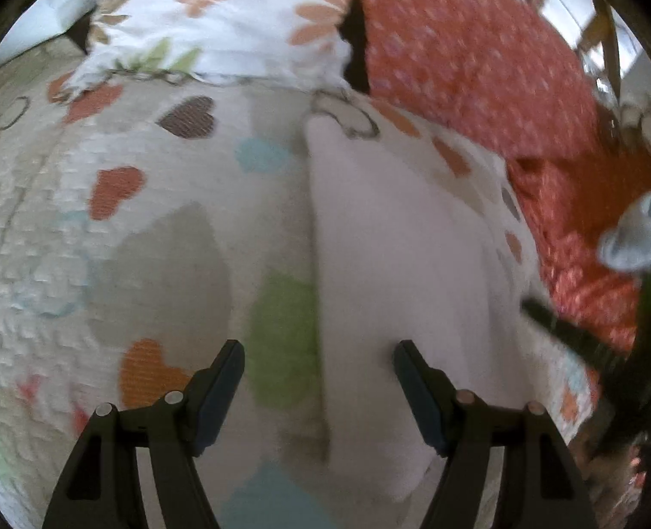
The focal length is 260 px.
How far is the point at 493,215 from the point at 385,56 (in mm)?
341

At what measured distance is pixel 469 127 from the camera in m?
0.474

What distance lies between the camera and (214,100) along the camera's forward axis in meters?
0.254

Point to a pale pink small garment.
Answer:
(400,261)

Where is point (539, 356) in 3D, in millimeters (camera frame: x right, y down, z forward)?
(347, 143, 302)

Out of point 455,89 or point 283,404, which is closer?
point 283,404

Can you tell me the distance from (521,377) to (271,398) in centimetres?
33.2

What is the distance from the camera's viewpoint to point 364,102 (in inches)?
14.25

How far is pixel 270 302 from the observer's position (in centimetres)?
18.3

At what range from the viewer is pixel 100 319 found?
13.2cm

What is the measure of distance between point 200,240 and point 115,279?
0.075 metres

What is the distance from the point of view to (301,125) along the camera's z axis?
0.932ft

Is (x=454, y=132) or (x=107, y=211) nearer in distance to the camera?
(x=107, y=211)

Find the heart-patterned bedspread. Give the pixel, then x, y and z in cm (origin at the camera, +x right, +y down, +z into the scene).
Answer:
[109, 244], at (-16.7, -1.8, 15.4)

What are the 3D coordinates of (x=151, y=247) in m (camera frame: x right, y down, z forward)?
(-0.130, -0.013, 0.167)

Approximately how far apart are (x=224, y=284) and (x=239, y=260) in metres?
0.022

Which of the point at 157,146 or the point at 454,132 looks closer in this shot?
the point at 157,146

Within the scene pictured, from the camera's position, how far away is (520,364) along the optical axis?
27.4 cm

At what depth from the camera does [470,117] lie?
1.475 ft

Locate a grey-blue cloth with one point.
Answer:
(636, 239)
